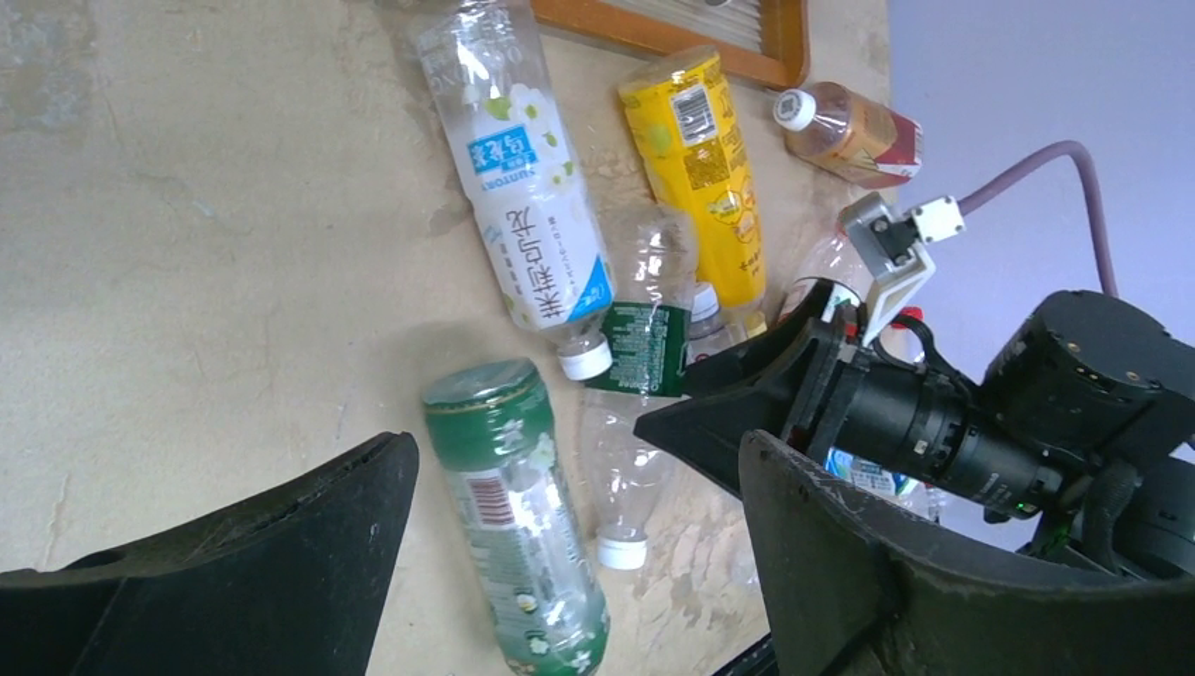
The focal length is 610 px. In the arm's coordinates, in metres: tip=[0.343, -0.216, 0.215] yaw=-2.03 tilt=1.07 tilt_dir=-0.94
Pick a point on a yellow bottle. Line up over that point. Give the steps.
Yellow bottle: pixel (674, 92)
Where the gripper would land: (326, 404)
Error right in the picture: about 0.174 m
Error up in the picture: about 0.188 m
Picture right, in the arm's axes = (cos(yaw), sin(yaw)) = (cos(-2.03), sin(-2.03)) = (-0.443, -0.896)
Picture up, in the arm's axes = (-sin(yaw), cos(yaw)) = (0.896, -0.443)
Move = error right * picture right + error up * picture up = 0.174 * (-0.443, -0.896) + 0.188 * (0.896, -0.443) = (0.091, -0.239) m
Goal = tip + move = (0.343, -0.216) + (0.091, -0.239) = (0.434, -0.455) m
Length of the move = sqrt(0.091^2 + (-0.239)^2) = 0.256 m
Lined up to begin with (within 0.02 m)? 0.256 >= 0.02, so no
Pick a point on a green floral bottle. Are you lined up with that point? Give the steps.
Green floral bottle: pixel (486, 407)
Where the gripper would land: (326, 404)
Error right in the picture: about 0.056 m
Error up in the picture: about 0.000 m
Picture right, in the arm's axes = (cos(yaw), sin(yaw)) = (cos(-2.03), sin(-2.03)) = (-0.443, -0.896)
Picture up, in the arm's axes = (-sin(yaw), cos(yaw)) = (0.896, -0.443)
Move = error right * picture right + error up * picture up = 0.056 * (-0.443, -0.896) + 0.000 * (0.896, -0.443) = (-0.025, -0.050) m
Goal = tip + move = (0.343, -0.216) + (-0.025, -0.050) = (0.318, -0.266) m
Length of the move = sqrt((-0.025)^2 + (-0.050)^2) = 0.056 m
Lined up (within 0.02 m)? 0.056 >= 0.02, so no
